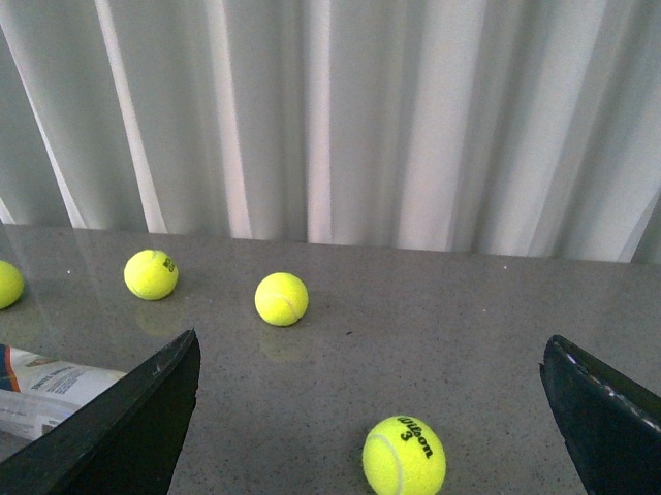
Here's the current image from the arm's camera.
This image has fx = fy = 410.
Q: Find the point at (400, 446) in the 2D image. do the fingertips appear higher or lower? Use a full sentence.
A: In the 2D image, the fingertips appear higher than the point at (400, 446).
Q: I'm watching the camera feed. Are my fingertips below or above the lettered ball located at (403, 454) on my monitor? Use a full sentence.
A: In the photo, the fingertips are above the lettered ball located at (403, 454).
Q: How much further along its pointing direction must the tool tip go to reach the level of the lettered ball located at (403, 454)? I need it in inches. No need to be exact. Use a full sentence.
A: Along where the gripper points, the separation between its tips and the lettered ball located at (403, 454) is 5 inches.
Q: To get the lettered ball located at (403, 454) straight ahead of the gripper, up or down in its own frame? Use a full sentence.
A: To aim directly at the lettered ball located at (403, 454), the end effector must shift, in its own frame, down.
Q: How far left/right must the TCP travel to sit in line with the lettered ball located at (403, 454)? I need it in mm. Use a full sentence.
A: The sideways correction needed to align the end effector with the lettered ball located at (403, 454) is 46 millimetres right.
